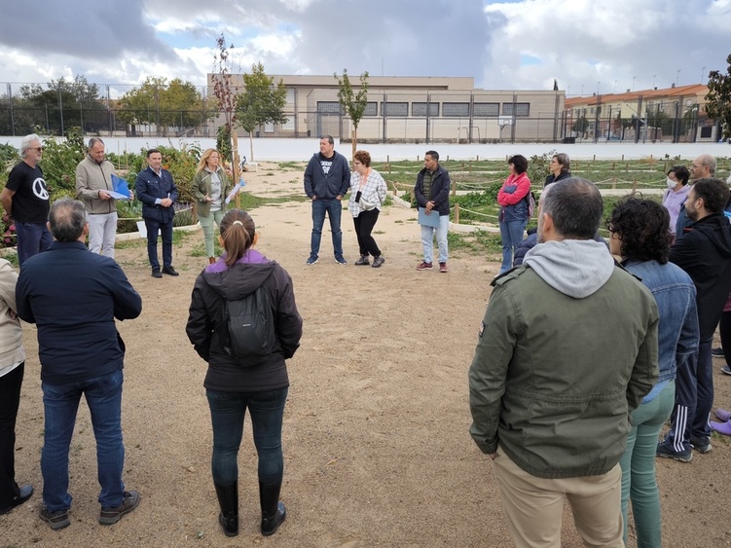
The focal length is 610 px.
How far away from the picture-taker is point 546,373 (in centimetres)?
218

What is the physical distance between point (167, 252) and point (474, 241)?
5764 millimetres

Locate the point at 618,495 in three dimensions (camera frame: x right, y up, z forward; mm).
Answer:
(982, -862, 2407)

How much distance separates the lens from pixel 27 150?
666 cm

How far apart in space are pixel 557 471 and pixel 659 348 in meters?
1.12

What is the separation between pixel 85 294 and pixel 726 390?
519cm

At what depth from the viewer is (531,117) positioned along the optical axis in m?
46.8

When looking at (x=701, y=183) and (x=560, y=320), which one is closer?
(x=560, y=320)

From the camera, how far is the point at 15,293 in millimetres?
3161

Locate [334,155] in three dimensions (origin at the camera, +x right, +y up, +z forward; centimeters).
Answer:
(-50, 189, 973)

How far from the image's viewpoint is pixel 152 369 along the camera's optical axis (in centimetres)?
565

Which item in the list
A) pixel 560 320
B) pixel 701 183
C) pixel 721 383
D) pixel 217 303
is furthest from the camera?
pixel 721 383

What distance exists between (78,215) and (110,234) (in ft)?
18.5

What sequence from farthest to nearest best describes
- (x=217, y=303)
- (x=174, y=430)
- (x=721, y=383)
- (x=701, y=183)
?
(x=721, y=383) > (x=174, y=430) > (x=701, y=183) > (x=217, y=303)

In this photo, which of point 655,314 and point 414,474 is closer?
point 655,314

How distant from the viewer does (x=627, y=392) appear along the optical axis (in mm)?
2494

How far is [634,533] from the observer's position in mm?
3407

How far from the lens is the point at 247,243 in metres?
3.00

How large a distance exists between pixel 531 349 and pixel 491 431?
1.20 ft

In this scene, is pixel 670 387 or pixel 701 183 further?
pixel 701 183

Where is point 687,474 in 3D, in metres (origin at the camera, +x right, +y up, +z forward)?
(2.08, -1.30, 4.03)

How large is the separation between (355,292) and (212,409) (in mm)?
5326

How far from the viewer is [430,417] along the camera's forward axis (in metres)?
4.79
